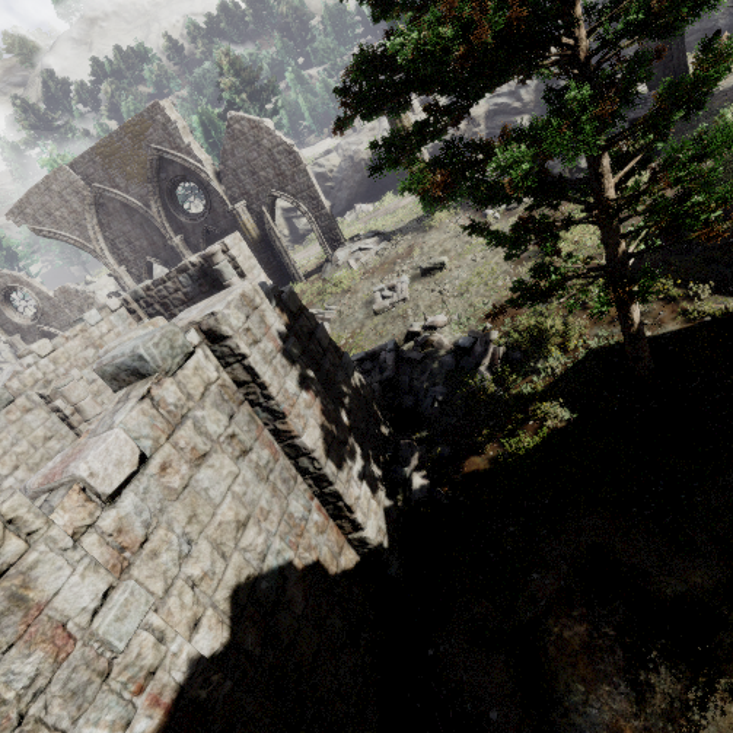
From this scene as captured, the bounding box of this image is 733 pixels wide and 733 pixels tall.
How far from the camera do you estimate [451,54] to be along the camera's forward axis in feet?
14.2

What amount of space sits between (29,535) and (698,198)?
7.59m

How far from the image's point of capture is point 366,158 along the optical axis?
32.1 meters

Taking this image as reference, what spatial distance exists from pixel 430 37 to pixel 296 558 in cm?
596

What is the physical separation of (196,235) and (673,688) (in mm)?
23824

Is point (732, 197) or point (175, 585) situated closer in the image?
point (175, 585)

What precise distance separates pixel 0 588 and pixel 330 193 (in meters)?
35.7

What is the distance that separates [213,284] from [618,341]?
13180mm

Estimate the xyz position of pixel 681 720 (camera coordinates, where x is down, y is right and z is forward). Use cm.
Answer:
(407, 363, 526)

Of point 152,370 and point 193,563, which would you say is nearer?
point 193,563

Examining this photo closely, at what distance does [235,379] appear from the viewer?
606 cm

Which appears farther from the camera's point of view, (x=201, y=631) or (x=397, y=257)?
(x=397, y=257)

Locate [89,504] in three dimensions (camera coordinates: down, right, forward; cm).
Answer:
(112, -224, 381)

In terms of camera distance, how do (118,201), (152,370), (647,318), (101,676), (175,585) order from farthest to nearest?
(118,201)
(647,318)
(152,370)
(175,585)
(101,676)

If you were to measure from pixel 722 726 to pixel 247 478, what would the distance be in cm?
603

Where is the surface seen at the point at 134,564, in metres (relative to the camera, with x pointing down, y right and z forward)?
(1.68, -1.97, 3.99)

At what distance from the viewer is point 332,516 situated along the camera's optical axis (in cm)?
719

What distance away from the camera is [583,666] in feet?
20.1

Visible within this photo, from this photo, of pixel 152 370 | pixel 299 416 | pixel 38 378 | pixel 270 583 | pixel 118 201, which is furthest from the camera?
pixel 118 201

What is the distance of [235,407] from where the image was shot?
5.95 metres

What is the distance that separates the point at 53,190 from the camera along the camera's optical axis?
75.3 feet

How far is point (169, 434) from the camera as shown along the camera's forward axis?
4.82 m

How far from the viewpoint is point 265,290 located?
7651 millimetres
